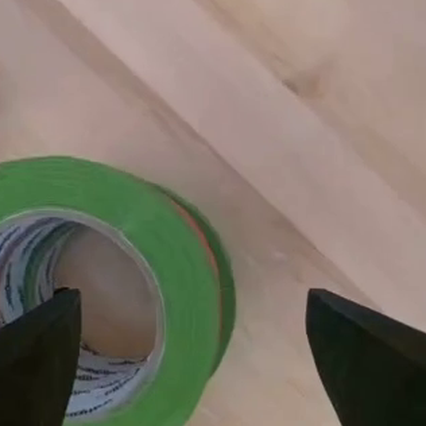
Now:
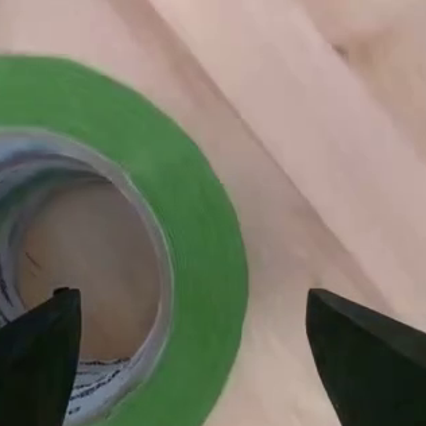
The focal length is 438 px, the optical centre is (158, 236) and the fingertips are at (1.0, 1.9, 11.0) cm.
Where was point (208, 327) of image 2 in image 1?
[191, 334]
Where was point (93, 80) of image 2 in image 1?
[87, 168]
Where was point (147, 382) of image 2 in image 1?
[155, 378]
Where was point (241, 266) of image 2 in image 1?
[214, 287]
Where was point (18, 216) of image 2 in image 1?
[49, 256]
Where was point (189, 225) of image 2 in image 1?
[169, 264]
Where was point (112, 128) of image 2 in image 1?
[105, 201]
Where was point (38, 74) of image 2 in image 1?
[48, 172]
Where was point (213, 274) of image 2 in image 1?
[190, 296]
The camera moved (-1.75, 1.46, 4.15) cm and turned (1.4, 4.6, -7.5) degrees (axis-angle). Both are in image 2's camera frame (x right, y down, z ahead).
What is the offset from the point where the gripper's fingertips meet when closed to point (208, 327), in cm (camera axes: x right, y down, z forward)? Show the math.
Match in image 1: (191, 334)
Lens distortion: small
With the camera's turn undone = (191, 334) rotated by (-1.4, -4.6, 7.5) degrees = (142, 346)
Shift in x = 142 − 208 = -66 px
Pixels from centre = 142 − 158 = -16 px
Depth = (focal length × move right − pixels from centre × move ahead) ÷ shift = (438 × (-1.75) − (-16) × 4.15) ÷ (-66) = (-766.5 − (-66.4)) ÷ (-66) = -700.1 ÷ (-66) = 10.6 cm
Right of the camera = (x − centre x) × depth ÷ focal length = (208 − 158) × 10.6 ÷ 438 = 1.2 cm
Down from the camera = (y − centre y) × depth ÷ focal length = (327 − 236) × 10.6 ÷ 438 = 2.2 cm
Offset = (right, down, depth) − fingertips = (1.2, 2.2, 10.6) − (1.0, 1.9, 11.0) = (0.2, 0.3, -0.4) cm
Is that point where the fingertips would close? yes
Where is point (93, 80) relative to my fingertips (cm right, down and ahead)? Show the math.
Match in image 1: (87, 168)
Lens distortion: small
With the camera's turn undone = (87, 168) rotated by (-1.4, -4.6, 7.5) degrees = (60, 167)
Shift in y = 167 − 80 = 87 px
Pixels from centre = 167 − 236 = -69 px
Depth = (focal length × move down − pixels from centre × move ahead) ÷ shift = (438 × 1.46 − (-69) × 4.15) ÷ 87 = (639.48 − (-286.35)) ÷ 87 = 925.83 ÷ 87 = 10.6 cm
Right of the camera = (x − centre x) × depth ÷ focal length = (93 − 158) × 10.6 ÷ 438 = -1.6 cm
Down from the camera = (y − centre y) × depth ÷ focal length = (80 − 236) × 10.6 ÷ 438 = -3.8 cm
Offset = (right, down, depth) − fingertips = (-1.6, -3.8, 10.6) − (1.0, 1.9, 11.0) = (-2.6, -5.7, -0.4) cm
Is that point where the fingertips would close? no
